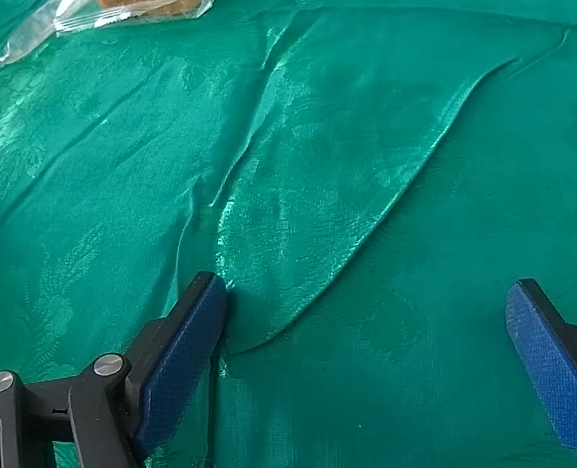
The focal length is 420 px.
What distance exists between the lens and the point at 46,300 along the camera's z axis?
0.427 feet

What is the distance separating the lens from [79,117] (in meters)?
0.17

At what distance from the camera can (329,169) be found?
0.14 metres

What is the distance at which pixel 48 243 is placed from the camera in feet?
0.47

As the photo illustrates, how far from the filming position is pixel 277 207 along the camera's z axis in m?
0.14

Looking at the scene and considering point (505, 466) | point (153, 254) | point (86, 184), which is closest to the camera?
point (505, 466)

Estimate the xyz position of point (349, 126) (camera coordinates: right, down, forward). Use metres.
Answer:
(0.022, -0.040, 0.149)

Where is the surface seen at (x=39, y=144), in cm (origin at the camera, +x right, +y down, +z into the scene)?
(-12.2, -3.7, 17.1)

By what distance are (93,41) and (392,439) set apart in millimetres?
247

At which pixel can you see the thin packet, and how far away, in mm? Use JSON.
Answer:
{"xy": [23, 49], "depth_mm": 221}

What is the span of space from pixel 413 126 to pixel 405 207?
3.6 cm

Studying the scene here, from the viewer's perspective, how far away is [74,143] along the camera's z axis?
0.17 m

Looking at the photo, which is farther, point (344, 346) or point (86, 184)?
point (86, 184)

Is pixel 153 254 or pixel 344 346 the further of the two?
pixel 153 254

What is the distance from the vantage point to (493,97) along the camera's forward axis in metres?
0.15

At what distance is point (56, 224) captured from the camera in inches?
5.73

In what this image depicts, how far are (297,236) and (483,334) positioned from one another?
0.208ft
